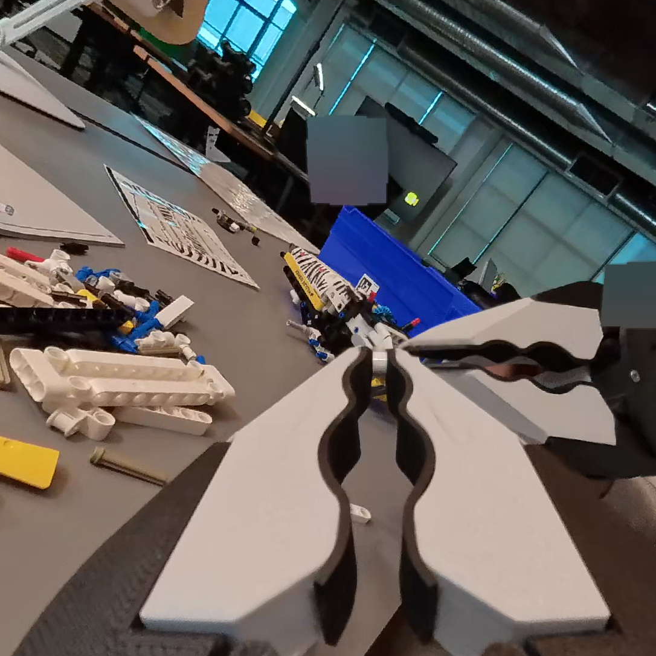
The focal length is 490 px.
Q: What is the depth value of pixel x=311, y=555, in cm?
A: It's 6.9cm away.
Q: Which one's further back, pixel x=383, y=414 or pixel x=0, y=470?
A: I'd go with pixel x=383, y=414.
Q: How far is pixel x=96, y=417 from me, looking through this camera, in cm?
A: Maybe 18.3cm.
